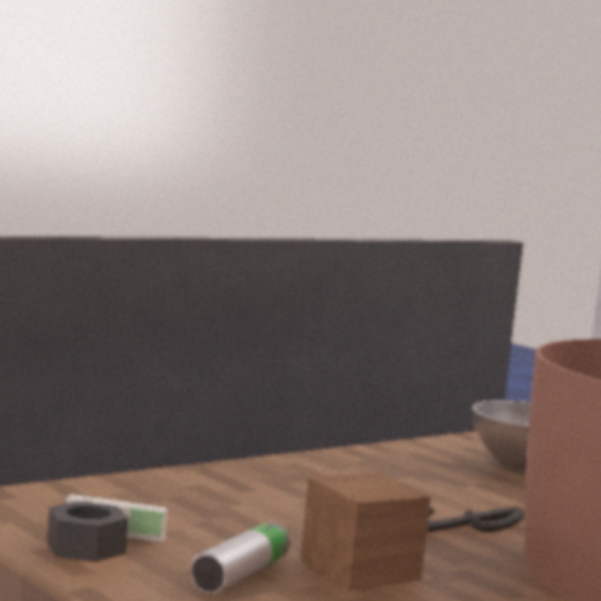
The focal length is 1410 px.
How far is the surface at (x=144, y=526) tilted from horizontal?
90°
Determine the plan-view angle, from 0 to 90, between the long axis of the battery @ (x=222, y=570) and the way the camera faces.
26°
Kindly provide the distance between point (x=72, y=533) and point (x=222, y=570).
88 millimeters
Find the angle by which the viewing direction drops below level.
8°
